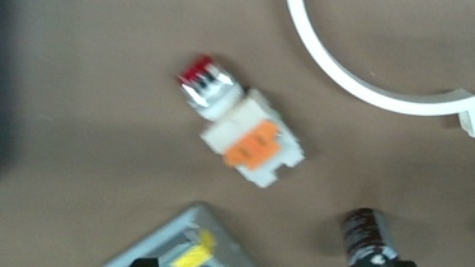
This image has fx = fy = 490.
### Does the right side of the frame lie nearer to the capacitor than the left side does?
yes

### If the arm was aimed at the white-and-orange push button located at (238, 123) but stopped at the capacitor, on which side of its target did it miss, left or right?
right

